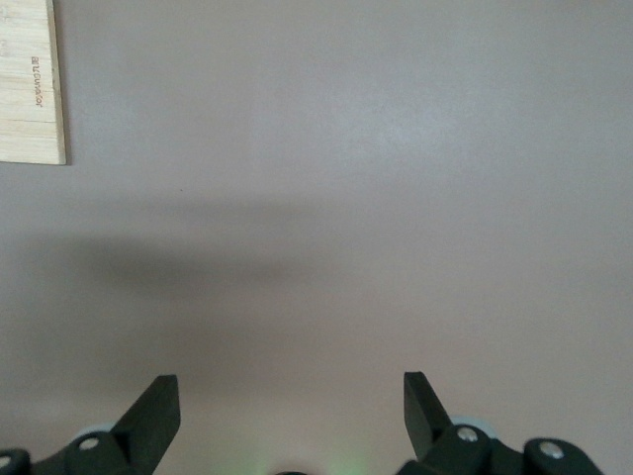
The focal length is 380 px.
**Question:** The point at x=296, y=145 — depth? Use centimeters.
**Answer:** ~58.5 centimetres

**Question:** does the point at x=503, y=55 exceed 90 centimetres in distance from the camera
**Answer:** no

**Question:** How far is the point at x=286, y=90 from where the picture was taken? Use centimeters.
**Answer:** ~56.8 centimetres

